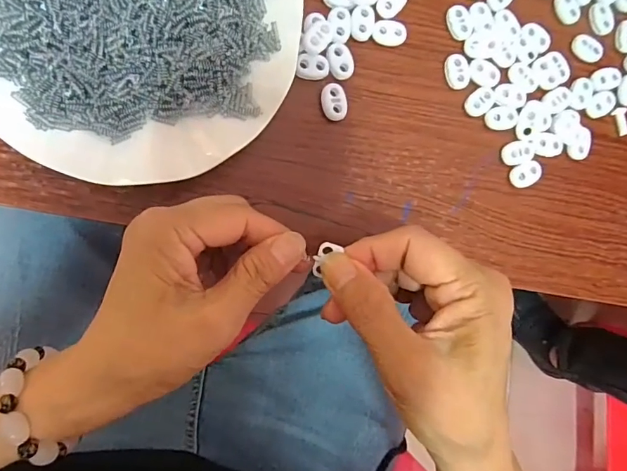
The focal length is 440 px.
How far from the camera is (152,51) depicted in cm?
23.8

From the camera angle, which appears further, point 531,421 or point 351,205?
point 531,421

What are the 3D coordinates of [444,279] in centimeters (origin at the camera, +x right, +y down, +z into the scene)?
(5.8, 2.0, 20.7)

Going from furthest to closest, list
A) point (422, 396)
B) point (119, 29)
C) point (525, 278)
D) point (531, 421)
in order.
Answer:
point (531, 421)
point (525, 278)
point (119, 29)
point (422, 396)

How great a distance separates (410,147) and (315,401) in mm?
236

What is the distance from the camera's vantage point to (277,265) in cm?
21.3

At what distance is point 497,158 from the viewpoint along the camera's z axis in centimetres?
31.4

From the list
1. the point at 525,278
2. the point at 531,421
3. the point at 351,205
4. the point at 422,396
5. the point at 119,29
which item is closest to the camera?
the point at 422,396

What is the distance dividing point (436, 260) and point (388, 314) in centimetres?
3.5

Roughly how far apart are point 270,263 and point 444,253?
0.263ft

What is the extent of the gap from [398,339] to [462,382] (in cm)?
3.2

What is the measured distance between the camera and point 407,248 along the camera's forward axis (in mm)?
213

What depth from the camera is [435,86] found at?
0.304m

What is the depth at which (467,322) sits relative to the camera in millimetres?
200

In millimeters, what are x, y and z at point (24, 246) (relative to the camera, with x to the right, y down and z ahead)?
(-242, 9, 353)

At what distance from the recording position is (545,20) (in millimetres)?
326

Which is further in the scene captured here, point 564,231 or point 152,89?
point 564,231

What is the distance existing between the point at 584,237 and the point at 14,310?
434 mm

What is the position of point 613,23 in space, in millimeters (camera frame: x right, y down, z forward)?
(210, -149, 333)

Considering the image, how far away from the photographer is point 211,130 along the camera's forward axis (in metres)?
0.246

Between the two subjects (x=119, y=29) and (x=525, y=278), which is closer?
(x=119, y=29)

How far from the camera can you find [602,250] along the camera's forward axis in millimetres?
332

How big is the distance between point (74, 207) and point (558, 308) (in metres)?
0.960
